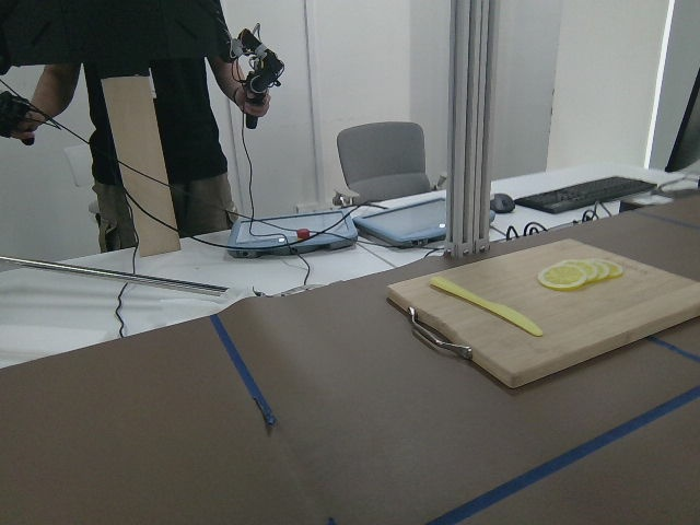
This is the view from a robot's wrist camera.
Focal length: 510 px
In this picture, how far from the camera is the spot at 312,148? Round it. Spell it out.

one hundred six inches

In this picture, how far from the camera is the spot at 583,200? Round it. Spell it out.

fifty-three inches

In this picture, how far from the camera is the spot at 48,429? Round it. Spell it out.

eighteen inches

